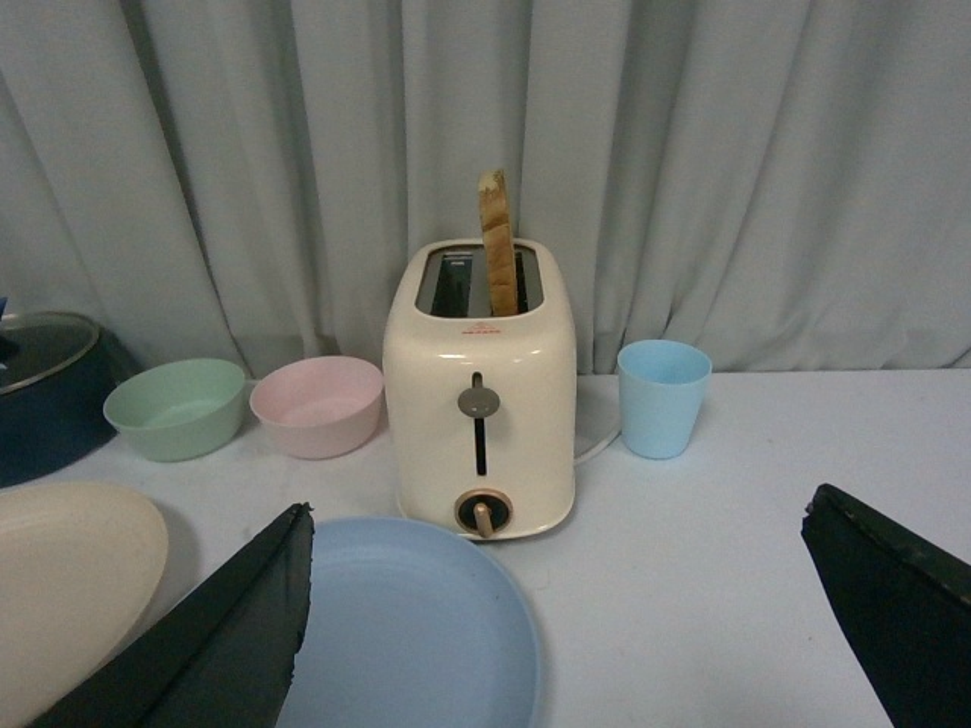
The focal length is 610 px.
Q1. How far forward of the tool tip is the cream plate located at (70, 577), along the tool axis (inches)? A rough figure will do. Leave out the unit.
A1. 8

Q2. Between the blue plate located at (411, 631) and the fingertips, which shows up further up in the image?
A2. the fingertips

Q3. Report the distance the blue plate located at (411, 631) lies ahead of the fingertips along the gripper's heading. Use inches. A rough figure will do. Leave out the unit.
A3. 7

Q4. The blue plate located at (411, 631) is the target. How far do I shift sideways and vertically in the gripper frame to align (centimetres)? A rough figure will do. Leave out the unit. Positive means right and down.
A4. -5, 26

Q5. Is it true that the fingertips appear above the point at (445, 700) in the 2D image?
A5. yes

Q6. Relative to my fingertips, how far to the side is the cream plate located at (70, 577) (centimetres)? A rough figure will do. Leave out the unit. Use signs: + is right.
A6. -30

